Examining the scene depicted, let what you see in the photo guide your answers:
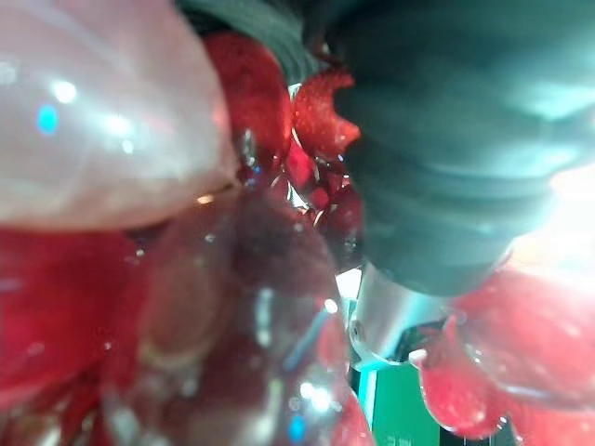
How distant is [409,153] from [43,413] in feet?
0.31

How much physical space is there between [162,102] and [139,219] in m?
0.03

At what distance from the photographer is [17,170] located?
6.6 cm

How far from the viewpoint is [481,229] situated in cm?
6.2

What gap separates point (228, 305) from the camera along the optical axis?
7.0 cm

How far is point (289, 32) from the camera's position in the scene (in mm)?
86

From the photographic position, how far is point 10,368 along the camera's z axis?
6.9 centimetres

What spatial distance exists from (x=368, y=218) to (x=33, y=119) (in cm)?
8.3

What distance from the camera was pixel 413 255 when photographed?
0.241 ft

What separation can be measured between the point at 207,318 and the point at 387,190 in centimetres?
5.1

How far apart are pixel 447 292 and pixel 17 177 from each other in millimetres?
106

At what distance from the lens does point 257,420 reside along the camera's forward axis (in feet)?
0.20

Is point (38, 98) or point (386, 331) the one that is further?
point (386, 331)

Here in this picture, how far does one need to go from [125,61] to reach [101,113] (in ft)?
0.04

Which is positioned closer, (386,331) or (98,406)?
(98,406)

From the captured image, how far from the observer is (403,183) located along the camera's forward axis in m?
0.07

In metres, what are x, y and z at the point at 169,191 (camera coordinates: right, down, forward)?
(-0.037, -0.014, 0.081)

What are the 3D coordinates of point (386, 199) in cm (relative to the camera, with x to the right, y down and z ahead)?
(2.0, -1.0, 6.9)

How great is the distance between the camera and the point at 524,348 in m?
0.07

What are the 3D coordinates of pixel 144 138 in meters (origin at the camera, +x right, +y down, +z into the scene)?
(-0.041, -0.026, 0.075)
